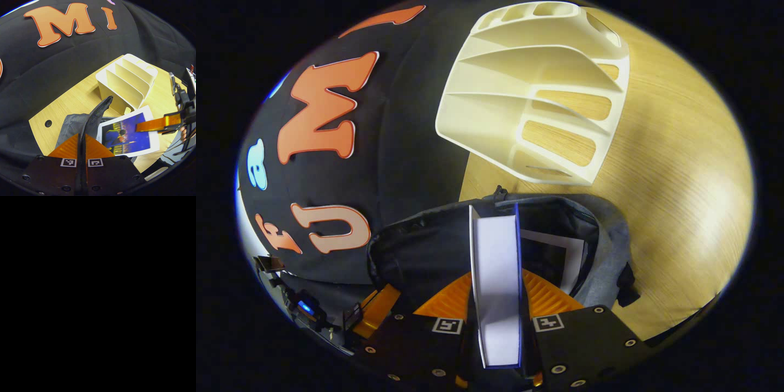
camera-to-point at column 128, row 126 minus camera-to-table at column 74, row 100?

I'd say -32.9 centimeters.

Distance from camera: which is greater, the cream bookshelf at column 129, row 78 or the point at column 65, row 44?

Farther: the cream bookshelf at column 129, row 78

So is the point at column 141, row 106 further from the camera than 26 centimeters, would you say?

Yep.

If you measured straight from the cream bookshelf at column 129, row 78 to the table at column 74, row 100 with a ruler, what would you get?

It's about 37.9 centimeters.

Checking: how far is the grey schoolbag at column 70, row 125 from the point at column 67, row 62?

Looks like 40.2 centimeters.

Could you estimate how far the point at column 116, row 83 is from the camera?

Around 45.8 centimeters.

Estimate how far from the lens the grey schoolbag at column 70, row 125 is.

About 40.9 centimeters from the camera.

